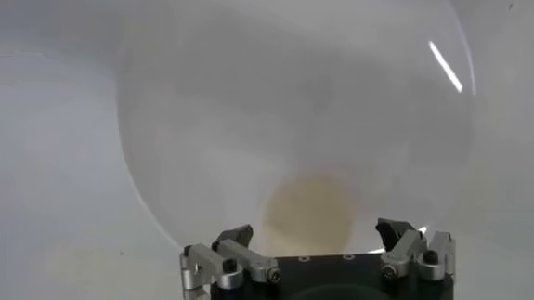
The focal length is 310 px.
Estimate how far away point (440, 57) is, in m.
0.289
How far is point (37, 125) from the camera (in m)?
0.250
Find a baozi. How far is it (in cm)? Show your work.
Position in the image: (308, 212)
Endpoints: (263, 216), (351, 214)
Span in pixels = sqrt((351 - 263)^2 + (216 - 214)^2) = 88 px
Real span ≈ 8.4 cm
Depth = focal length * real span / span in pixels = 310 * 8.4 / 88 = 29.6 cm
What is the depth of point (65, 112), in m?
0.252
